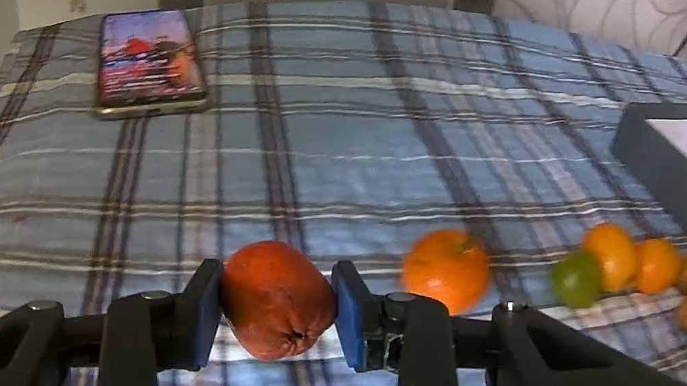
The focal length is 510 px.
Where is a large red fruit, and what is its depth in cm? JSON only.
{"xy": [278, 299], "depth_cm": 13.0}
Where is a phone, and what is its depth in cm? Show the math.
Position in the image: (149, 69)
Endpoints: (98, 66), (197, 58)
Span in pixels = sqrt((197 - 98)^2 + (66 - 58)^2) = 99 px
Physical span: about 7.5 cm
Distance from the camera = focal length * physical span / span in pixels = 510 * 7.5 / 99 = 38.6 cm
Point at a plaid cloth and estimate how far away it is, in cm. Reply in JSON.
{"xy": [353, 131], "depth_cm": 32.8}
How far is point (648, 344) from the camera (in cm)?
19.6
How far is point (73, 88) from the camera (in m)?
0.349
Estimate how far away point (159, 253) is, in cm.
23.4
